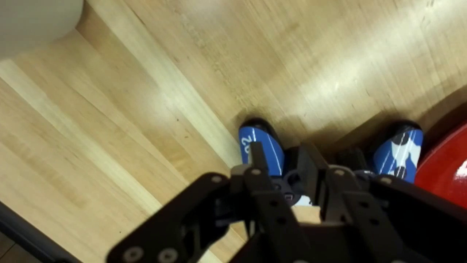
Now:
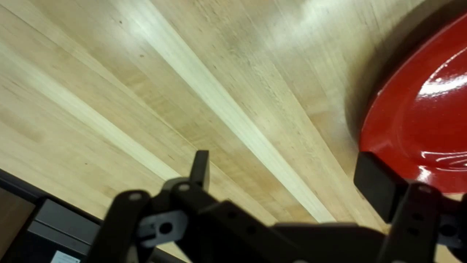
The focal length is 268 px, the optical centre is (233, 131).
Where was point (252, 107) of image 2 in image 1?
hidden
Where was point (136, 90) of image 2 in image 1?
[178, 166]
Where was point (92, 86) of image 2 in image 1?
[139, 161]
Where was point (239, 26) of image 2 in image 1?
[274, 116]
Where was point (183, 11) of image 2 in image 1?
[226, 102]
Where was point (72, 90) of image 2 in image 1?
[121, 163]
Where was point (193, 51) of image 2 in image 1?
[232, 134]
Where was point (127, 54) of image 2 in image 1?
[174, 135]
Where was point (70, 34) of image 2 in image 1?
[130, 118]
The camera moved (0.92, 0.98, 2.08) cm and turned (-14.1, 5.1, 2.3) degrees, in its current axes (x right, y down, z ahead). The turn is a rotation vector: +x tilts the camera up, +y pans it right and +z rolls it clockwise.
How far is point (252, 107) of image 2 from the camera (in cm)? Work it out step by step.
Same point in image 1: hidden, so can't triangulate
Depth: about 27.7 cm
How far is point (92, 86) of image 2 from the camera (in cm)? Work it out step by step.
Same point in image 1: (139, 161)
Lens distortion: small
Corrected for the turn = (139, 161) rotated by (14.1, -5.1, -2.3) degrees = (111, 99)
Disparity in x = 111 - 92 = 19 px
Pixels from centre = 111 - 233 = -122 px
Depth = (focal length * move right - pixels from centre * move ahead) / disparity = (268 * 0.92 - (-122) * 2.08) / 19 = (246.56 - (-253.76)) / 19 = 500.32 / 19 = 26.3 cm
